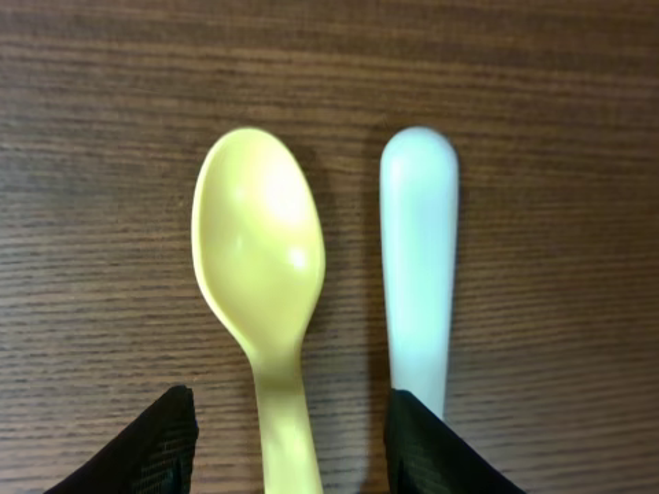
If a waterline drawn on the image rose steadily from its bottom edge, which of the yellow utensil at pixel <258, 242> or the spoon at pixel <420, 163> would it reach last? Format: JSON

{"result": "the spoon"}

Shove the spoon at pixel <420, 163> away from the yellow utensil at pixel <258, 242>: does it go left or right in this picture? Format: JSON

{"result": "right"}

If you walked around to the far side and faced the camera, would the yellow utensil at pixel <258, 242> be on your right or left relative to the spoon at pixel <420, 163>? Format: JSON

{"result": "right"}

